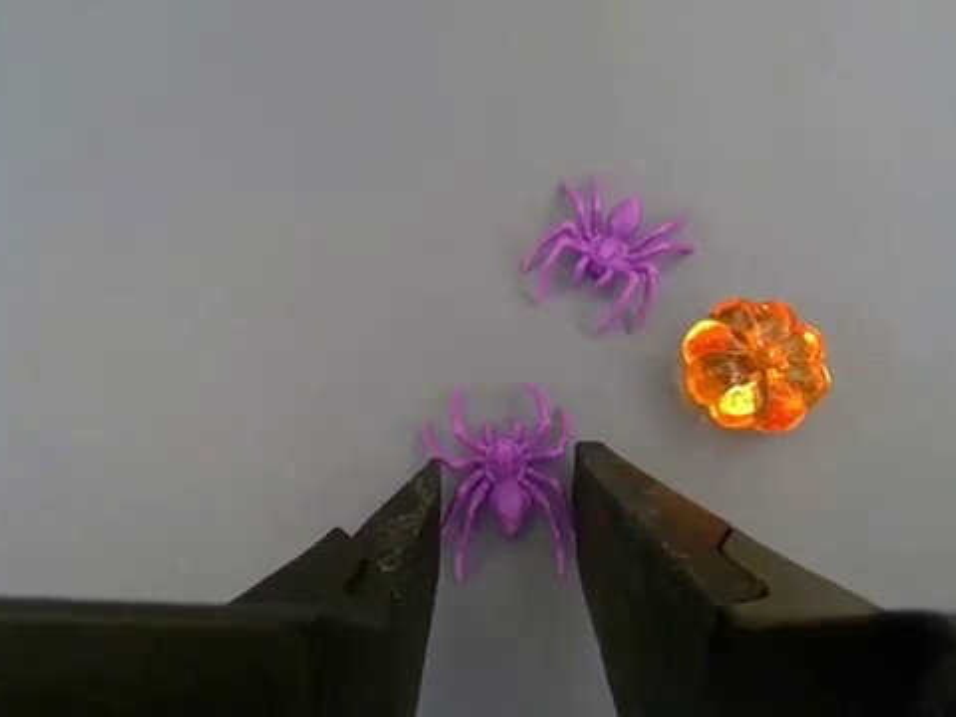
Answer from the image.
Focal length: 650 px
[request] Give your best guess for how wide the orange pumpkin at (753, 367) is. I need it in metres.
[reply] 0.02 metres
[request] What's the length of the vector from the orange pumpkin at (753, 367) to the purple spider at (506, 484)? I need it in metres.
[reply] 0.05 metres
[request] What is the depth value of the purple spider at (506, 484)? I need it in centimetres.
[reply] 11 centimetres
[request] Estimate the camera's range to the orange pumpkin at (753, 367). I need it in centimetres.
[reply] 11 centimetres
